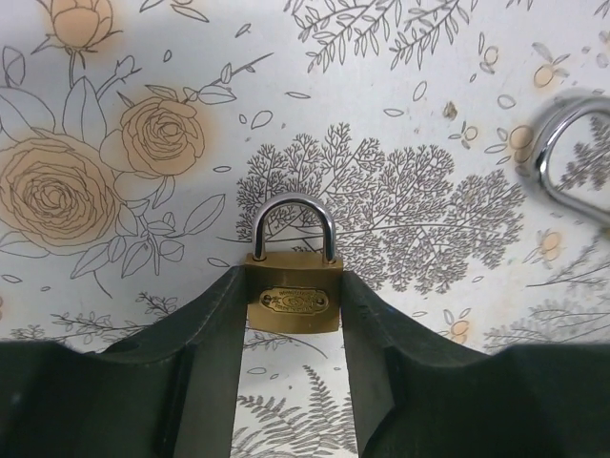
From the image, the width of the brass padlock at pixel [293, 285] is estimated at 1.5 in.
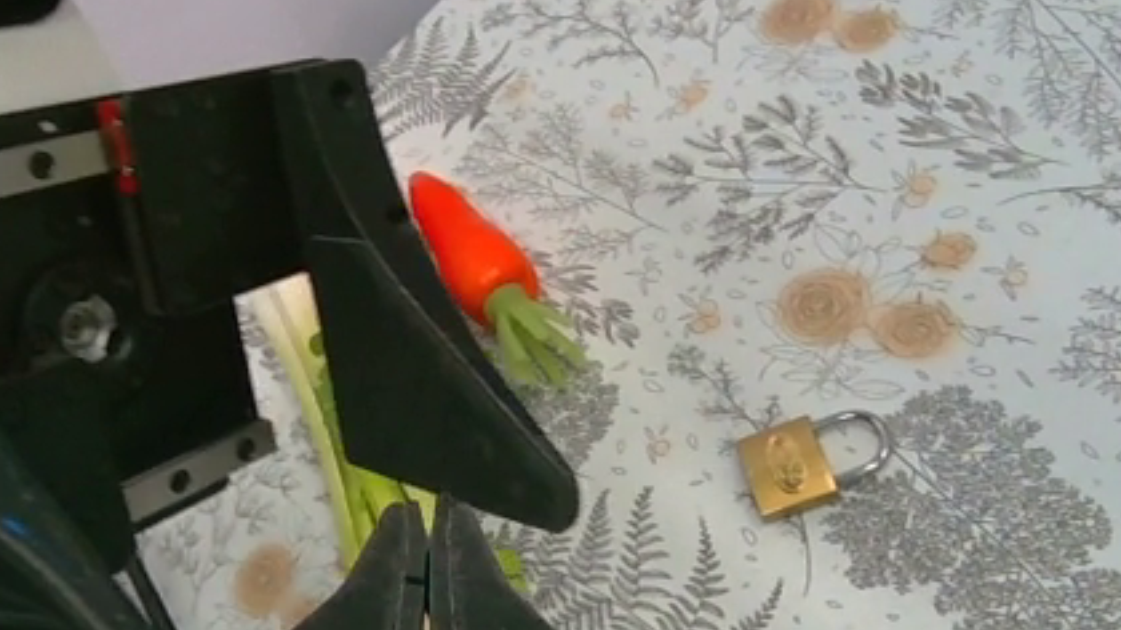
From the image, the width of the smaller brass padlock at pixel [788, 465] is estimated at 1.4 in.
